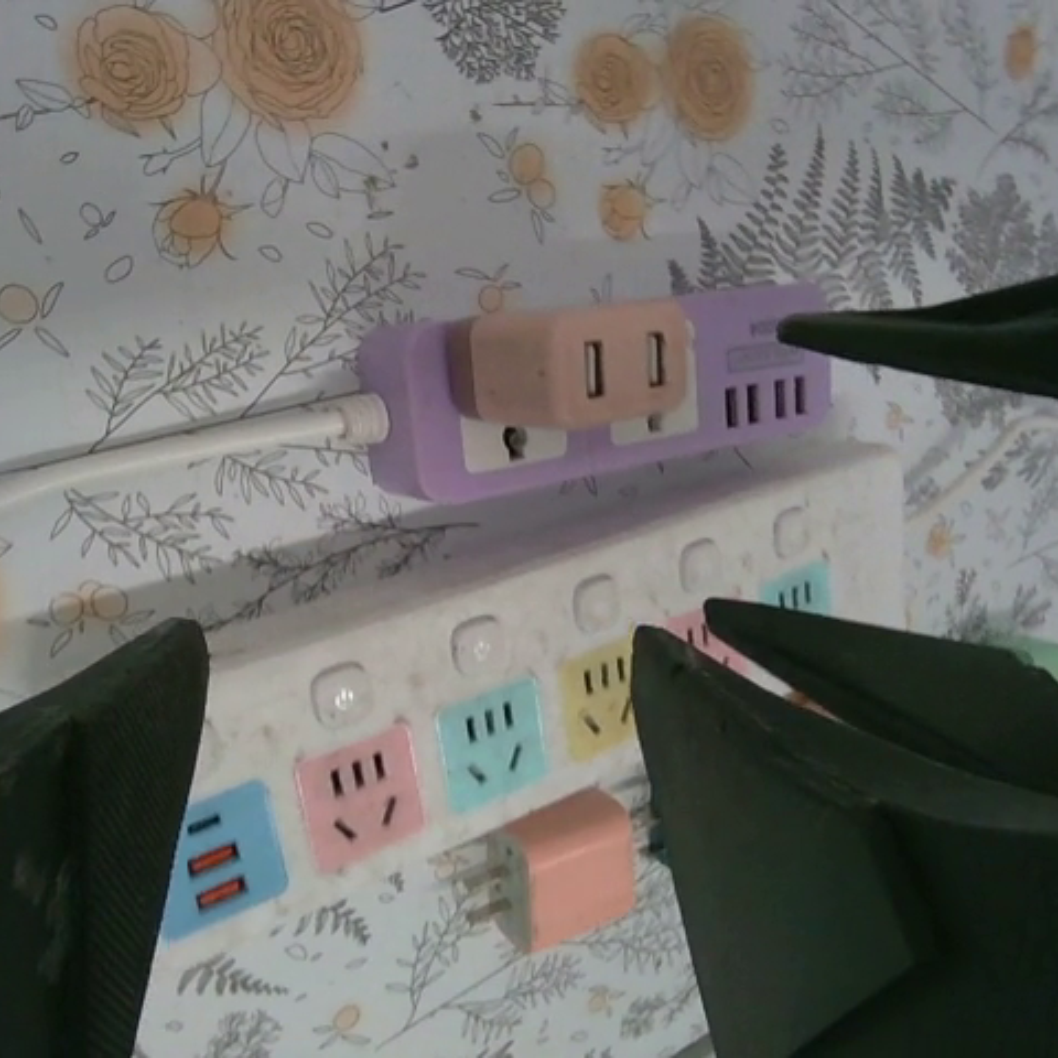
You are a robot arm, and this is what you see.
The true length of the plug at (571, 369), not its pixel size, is 2 inches.
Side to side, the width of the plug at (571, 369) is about 1 inch.
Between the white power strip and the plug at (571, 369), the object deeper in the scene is the white power strip.
